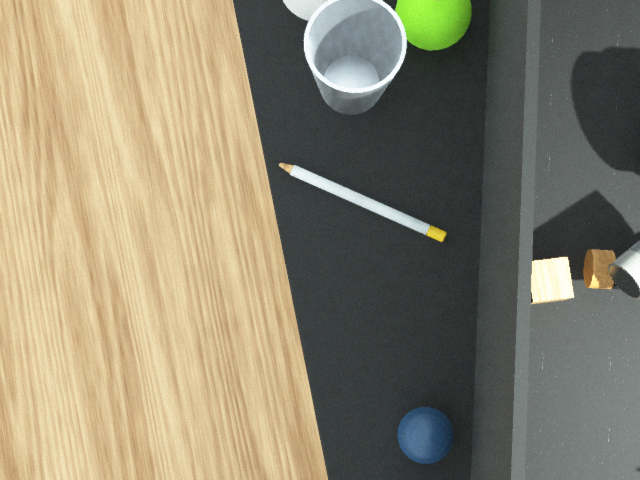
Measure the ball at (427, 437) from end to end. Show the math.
Actual size ≈ 4.1 cm
Edges: (405, 415), (445, 454)
Size in the image = sqrt((445 - 405)^2 + (454 - 415)^2) = 56 px
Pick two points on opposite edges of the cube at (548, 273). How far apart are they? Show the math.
Actual size ≈ 3.3 cm
Edges: (547, 259), (552, 301)
Size in the image = sqrt((552 - 547)^2 + (301 - 259)^2) = 42 px
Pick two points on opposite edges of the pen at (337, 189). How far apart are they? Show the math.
Actual size ≈ 14.9 cm
Edges: (275, 162), (444, 237)
Size in the image = sqrt((444 - 275)^2 + (237 - 162)^2) = 185 px
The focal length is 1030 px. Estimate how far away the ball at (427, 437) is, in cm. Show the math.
Depth = focal length * actual size / size in the image = 1030 * 4.1 / 56 = 75.4 cm
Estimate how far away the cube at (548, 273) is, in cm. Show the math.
Depth = focal length * actual size / size in the image = 1030 * 3.3 / 42 = 80.9 cm
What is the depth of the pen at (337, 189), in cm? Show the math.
Depth = focal length * actual size / size in the image = 1030 * 14.9 / 185 = 83.0 cm
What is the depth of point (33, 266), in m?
1.690
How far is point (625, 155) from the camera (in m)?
0.836
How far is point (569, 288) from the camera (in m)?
0.791
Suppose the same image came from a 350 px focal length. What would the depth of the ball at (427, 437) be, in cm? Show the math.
Depth = focal length * actual size / size in the image = 350 * 4.1 / 56 = 25.6 cm
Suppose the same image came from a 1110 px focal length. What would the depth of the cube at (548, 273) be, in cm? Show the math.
Depth = focal length * actual size / size in the image = 1110 * 3.3 / 42 = 87.2 cm
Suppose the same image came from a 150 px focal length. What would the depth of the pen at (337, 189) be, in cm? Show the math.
Depth = focal length * actual size / size in the image = 150 * 14.9 / 185 = 12.1 cm
